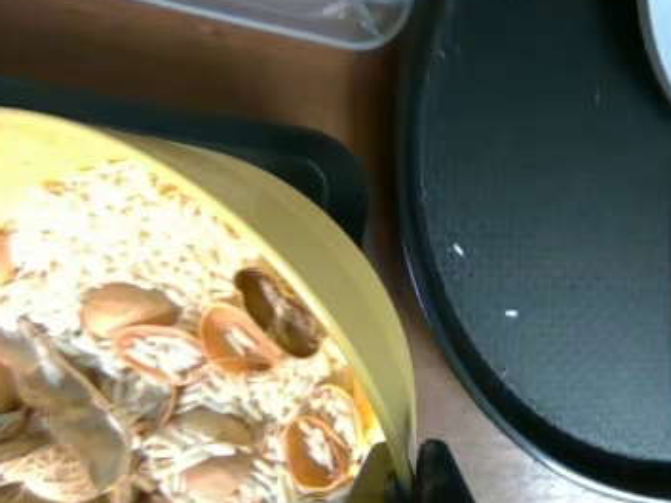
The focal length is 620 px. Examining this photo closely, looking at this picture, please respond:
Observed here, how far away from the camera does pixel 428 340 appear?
280mm

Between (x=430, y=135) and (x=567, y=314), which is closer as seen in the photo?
(x=430, y=135)

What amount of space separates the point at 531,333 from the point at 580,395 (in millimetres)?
44

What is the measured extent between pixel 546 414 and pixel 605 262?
80mm

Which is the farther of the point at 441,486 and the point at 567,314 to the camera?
the point at 567,314

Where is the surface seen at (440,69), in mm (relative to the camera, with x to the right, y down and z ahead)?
(45, -78, 260)

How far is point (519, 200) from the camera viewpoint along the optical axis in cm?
27.3

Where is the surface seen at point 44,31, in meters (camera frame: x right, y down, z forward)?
(-0.106, -0.081, 0.242)

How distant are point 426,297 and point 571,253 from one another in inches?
3.04

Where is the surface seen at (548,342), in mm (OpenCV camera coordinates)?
(102, 44, 286)

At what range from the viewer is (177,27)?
246 mm

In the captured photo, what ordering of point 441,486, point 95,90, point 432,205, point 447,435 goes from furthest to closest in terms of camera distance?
point 447,435 > point 432,205 > point 95,90 > point 441,486

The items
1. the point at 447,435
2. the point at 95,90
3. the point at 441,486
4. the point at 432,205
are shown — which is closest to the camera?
the point at 441,486

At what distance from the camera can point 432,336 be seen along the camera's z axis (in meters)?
0.280

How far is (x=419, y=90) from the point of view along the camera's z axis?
0.830 feet

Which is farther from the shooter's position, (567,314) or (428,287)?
(567,314)

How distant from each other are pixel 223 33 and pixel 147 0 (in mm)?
29

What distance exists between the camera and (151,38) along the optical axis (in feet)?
0.807

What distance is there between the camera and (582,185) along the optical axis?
0.905 feet

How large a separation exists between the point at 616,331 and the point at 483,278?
77mm

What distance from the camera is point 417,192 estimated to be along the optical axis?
25.9 centimetres

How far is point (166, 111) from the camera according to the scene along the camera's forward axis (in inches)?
9.39

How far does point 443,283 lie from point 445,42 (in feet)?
0.342
